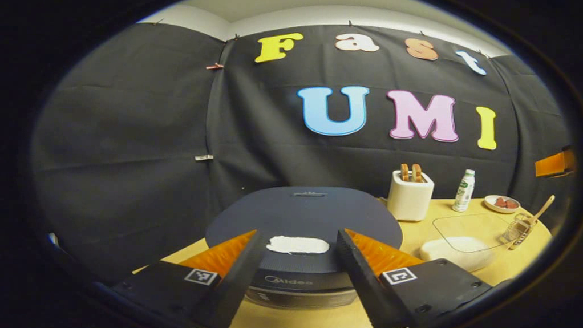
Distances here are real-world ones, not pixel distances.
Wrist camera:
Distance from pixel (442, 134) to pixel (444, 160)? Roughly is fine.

As the crow flies, pixel (444, 160) to pixel (442, 134) is 14 cm.

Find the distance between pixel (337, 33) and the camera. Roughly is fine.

The camera sees pixel (337, 33) at a depth of 73 cm.

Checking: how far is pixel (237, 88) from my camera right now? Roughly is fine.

The image puts pixel (237, 88) at a depth of 92 cm.

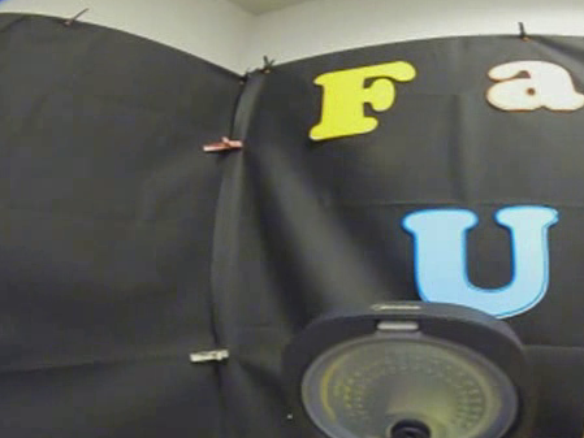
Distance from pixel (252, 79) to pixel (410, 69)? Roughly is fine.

As the crow flies, pixel (410, 69) to pixel (252, 79) is 55 cm.

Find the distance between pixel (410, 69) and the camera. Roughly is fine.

The camera sees pixel (410, 69) at a depth of 103 cm.

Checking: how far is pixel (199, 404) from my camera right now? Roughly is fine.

The image puts pixel (199, 404) at a depth of 105 cm.

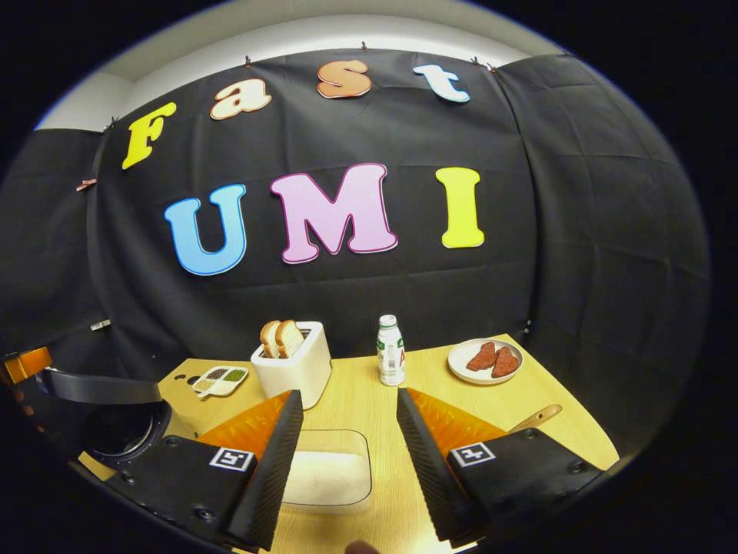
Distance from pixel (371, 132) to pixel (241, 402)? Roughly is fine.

As the crow flies, pixel (241, 402) to pixel (371, 132) is 99 cm.

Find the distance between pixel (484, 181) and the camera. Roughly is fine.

The camera sees pixel (484, 181) at a depth of 77 cm.

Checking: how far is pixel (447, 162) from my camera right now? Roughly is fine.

The image puts pixel (447, 162) at a depth of 75 cm.

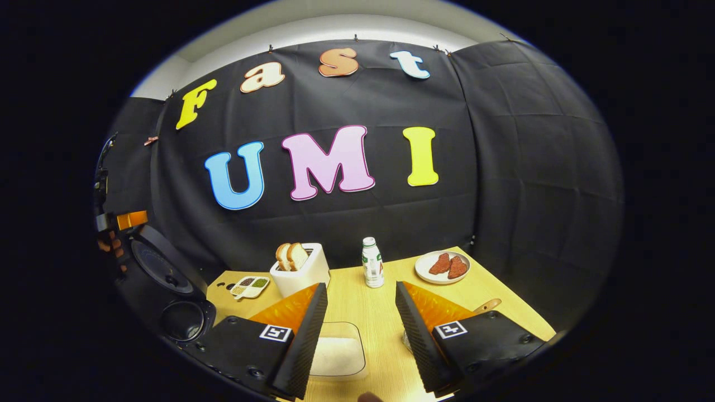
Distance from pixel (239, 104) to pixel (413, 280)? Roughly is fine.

As the crow flies, pixel (413, 280) to pixel (239, 104) is 114 cm.

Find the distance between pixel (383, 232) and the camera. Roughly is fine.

The camera sees pixel (383, 232) at a depth of 81 cm.

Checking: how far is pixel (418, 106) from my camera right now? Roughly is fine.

The image puts pixel (418, 106) at a depth of 73 cm.

